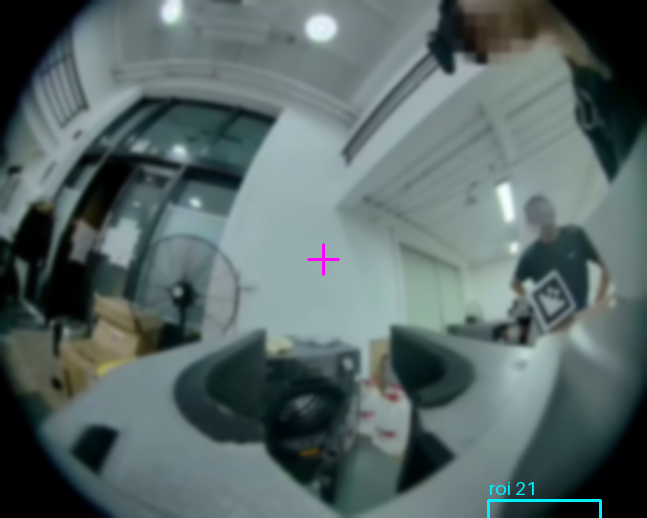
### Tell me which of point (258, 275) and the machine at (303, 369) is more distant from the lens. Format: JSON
{"answer": "point (258, 275)"}

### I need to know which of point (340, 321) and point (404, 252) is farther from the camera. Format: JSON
{"answer": "point (404, 252)"}

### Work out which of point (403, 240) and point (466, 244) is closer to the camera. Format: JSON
{"answer": "point (403, 240)"}

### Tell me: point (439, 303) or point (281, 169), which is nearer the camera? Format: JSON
{"answer": "point (281, 169)"}

